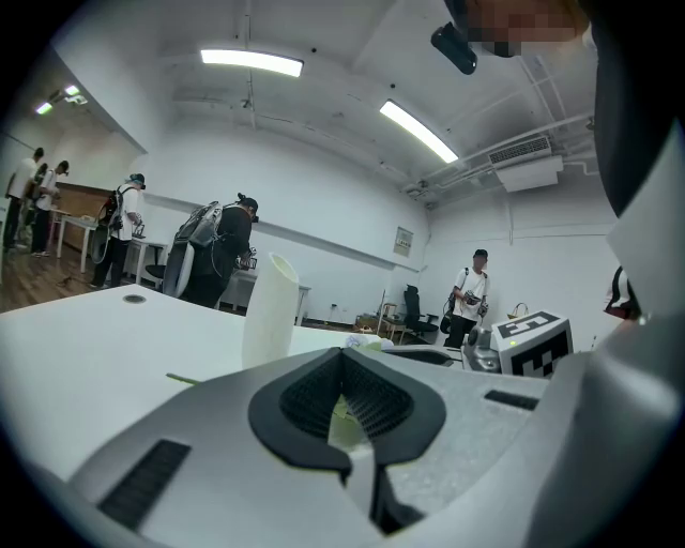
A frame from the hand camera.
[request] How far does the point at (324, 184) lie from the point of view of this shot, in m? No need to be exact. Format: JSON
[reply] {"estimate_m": 2.6}
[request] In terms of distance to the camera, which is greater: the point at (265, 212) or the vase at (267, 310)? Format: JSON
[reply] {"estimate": "point at (265, 212)"}
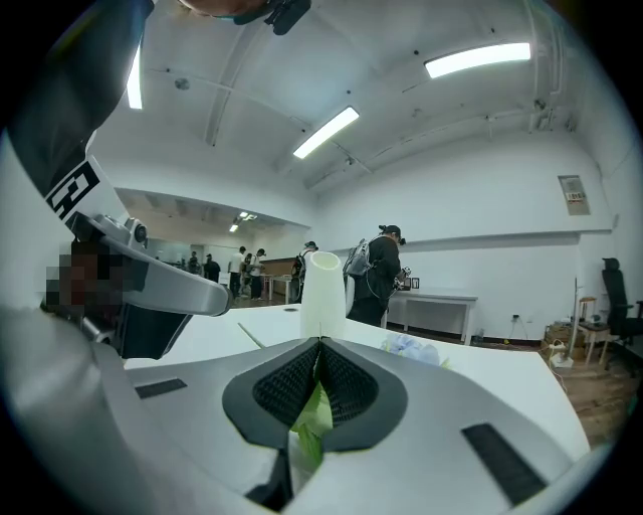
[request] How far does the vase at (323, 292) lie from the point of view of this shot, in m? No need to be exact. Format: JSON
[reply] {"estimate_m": 0.2}
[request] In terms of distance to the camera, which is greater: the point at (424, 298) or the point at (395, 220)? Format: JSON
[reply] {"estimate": "point at (395, 220)"}
